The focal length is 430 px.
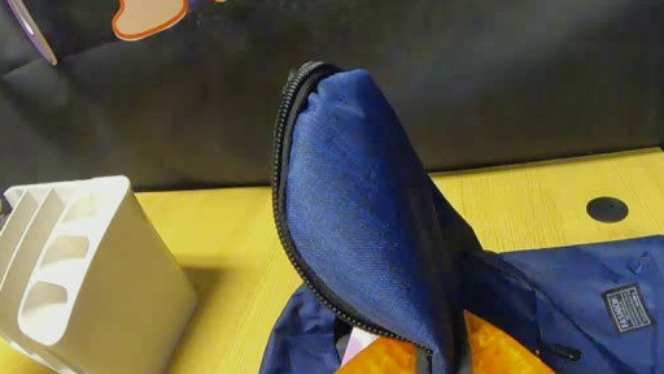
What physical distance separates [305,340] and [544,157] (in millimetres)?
452

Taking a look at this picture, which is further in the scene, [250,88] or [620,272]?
[250,88]

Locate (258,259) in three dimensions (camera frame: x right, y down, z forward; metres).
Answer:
(-0.108, 0.115, 0.576)

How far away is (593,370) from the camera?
23.8cm

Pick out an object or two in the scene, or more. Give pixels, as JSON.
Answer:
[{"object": "bookshelf", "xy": [103, 294]}]

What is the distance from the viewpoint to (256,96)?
0.576m

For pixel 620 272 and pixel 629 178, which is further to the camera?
pixel 629 178

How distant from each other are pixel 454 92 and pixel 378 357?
1.521 ft

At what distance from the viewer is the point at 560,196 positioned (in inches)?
19.28

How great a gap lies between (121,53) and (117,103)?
0.117 metres

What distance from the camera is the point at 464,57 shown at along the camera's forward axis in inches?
18.36

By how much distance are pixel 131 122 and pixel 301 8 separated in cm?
39.9

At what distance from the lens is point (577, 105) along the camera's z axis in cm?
47.5

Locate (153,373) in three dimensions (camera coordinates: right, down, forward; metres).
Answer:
(-0.223, 0.241, 0.403)

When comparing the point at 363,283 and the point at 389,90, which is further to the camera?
the point at 389,90

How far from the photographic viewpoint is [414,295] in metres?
0.107

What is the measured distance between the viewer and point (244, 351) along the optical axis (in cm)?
42.9

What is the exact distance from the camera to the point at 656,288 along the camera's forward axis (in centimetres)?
26.3
